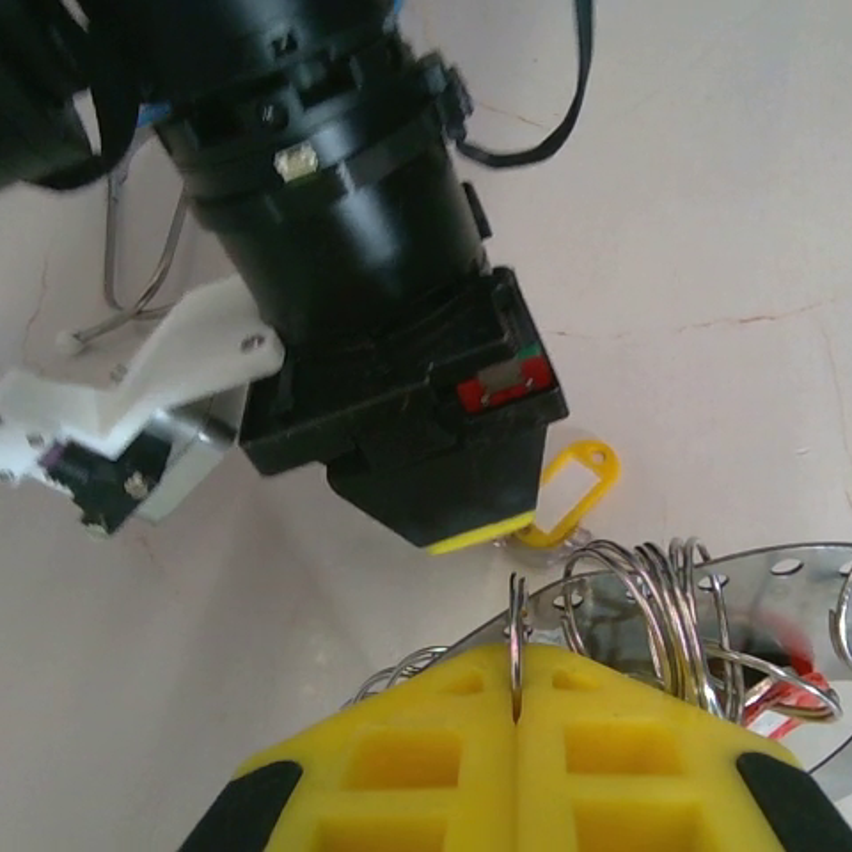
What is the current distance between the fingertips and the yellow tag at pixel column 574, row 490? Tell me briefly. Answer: Roughly 16.1 cm.
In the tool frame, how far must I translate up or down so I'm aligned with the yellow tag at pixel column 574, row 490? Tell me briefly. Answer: It's 5.9 cm down.
